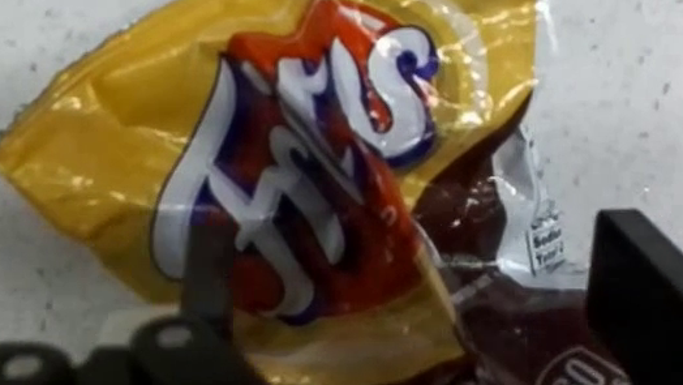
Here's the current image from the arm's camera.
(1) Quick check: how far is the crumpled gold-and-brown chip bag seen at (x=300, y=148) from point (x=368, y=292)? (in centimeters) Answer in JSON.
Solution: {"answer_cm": 2.9}
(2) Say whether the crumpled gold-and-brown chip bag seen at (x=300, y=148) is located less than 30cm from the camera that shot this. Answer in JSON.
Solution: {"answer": true}
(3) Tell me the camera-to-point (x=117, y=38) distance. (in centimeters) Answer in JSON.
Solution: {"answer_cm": 18.1}
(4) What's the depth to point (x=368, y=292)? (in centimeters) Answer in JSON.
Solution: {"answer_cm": 17.6}
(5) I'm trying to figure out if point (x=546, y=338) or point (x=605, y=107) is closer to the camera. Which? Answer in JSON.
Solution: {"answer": "point (x=546, y=338)"}
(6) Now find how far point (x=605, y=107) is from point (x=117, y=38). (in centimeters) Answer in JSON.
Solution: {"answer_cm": 10.3}
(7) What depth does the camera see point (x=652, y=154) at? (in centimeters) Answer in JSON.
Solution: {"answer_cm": 21.3}
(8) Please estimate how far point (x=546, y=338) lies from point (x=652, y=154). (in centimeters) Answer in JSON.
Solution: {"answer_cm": 6.0}
